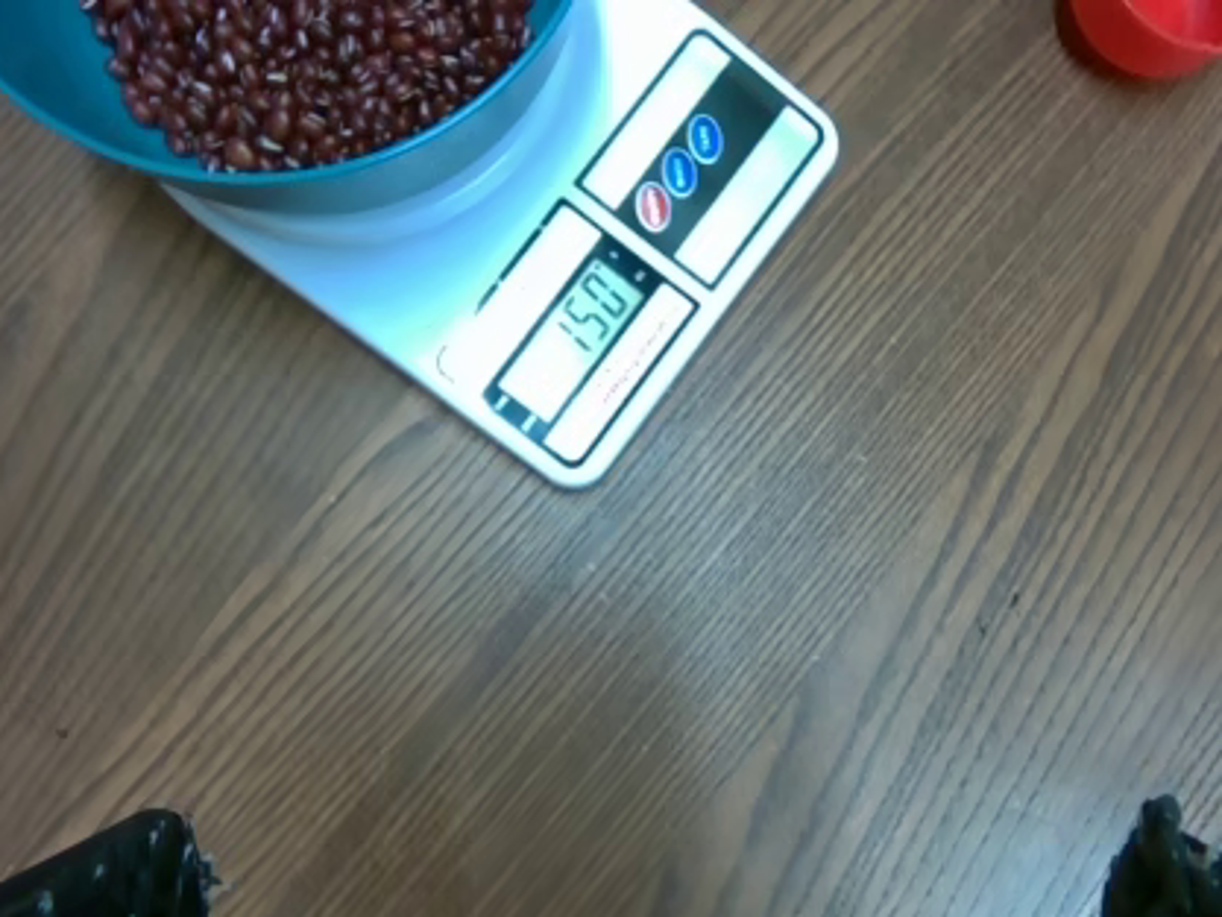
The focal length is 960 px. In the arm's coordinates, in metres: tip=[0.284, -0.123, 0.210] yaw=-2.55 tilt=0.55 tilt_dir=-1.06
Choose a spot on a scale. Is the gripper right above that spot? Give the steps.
Scale: at (605, 291)
Going straight down, the gripper lands at: (634, 693)
Gap right in the image ≈ -0.010 m
Gap up in the image ≈ 0.128 m
Image right, in the arm's axes = (cos(yaw), sin(yaw)) = (cos(-2.55), sin(-2.55)) = (-0.830, -0.558)
Image up, in the arm's axes = (-sin(yaw), cos(yaw)) = (0.558, -0.830)
Move = gap right × image right + gap up × image up = -0.010 × (-0.830, -0.558) + 0.128 × (0.558, -0.830) = (0.080, -0.101) m
New position = tip + move = (0.284, -0.123) + (0.080, -0.101) = (0.364, -0.224) m
Distance to move = √(0.080² + (-0.101)²) = 0.129 m
Lined up (within 0.02 m)? 0.129 ≥ 0.02, so no
